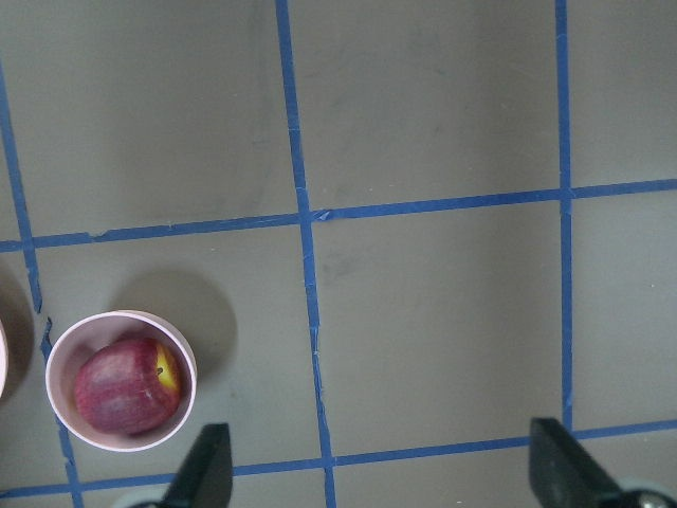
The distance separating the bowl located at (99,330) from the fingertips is 34.2 centimetres.
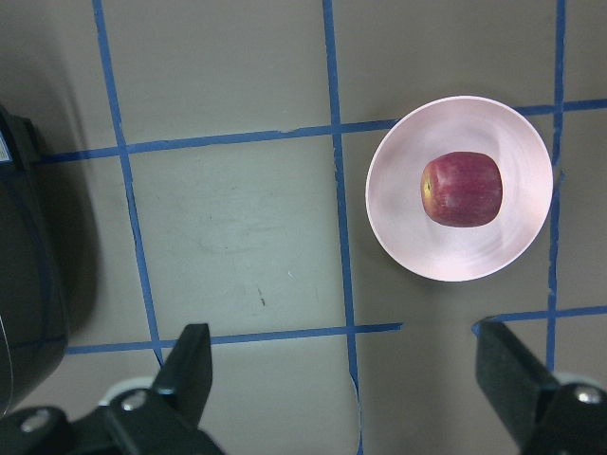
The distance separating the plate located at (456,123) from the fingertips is 37.2 centimetres.
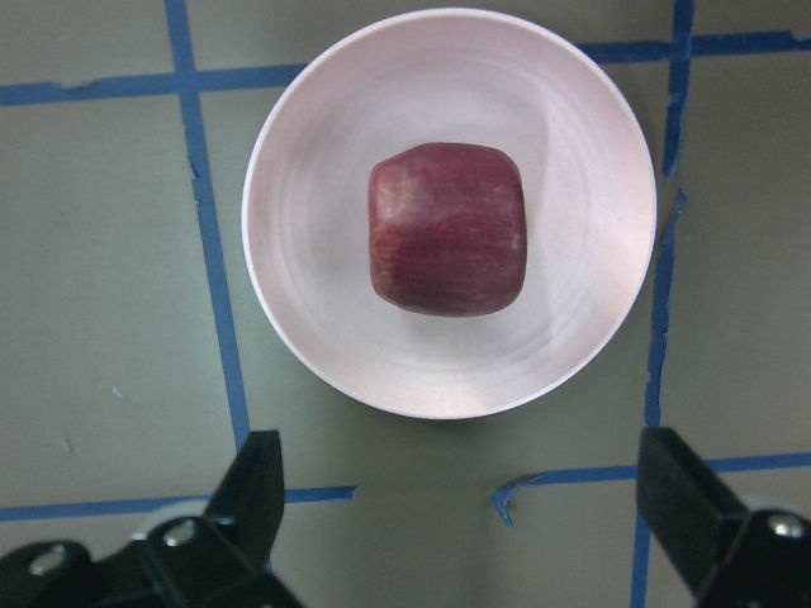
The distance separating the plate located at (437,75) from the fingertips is 18.5 centimetres.
